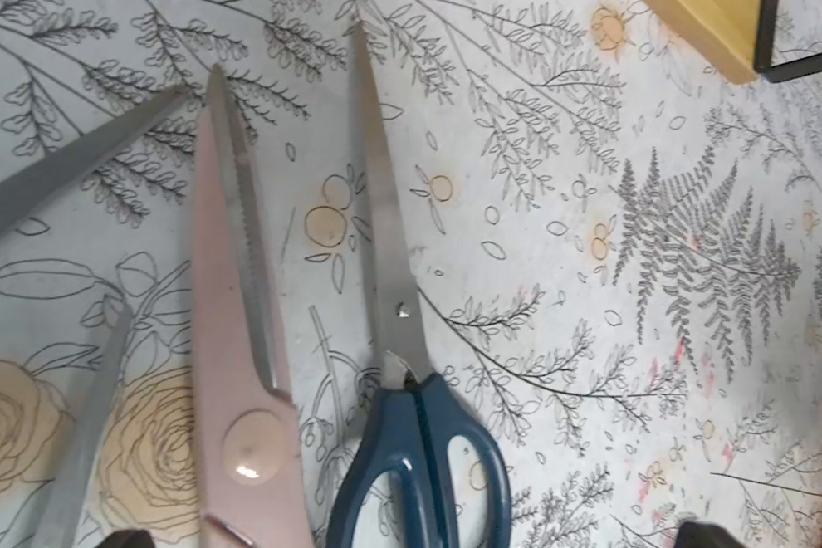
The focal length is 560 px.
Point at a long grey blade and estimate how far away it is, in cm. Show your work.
Position in the image: (237, 165)
Edge pixels: (221, 69), (274, 392)
Size in the image = sqrt((274 - 221)^2 + (392 - 69)^2) = 327 px
Actual size: about 7.8 cm
Distance from the camera = focal length * actual size / size in the image = 560 * 7.8 / 327 = 13.4 cm
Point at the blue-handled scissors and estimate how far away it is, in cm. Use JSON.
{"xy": [414, 422], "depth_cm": 15.9}
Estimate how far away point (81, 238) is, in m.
0.127
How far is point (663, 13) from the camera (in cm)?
24.5
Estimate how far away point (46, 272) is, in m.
0.123
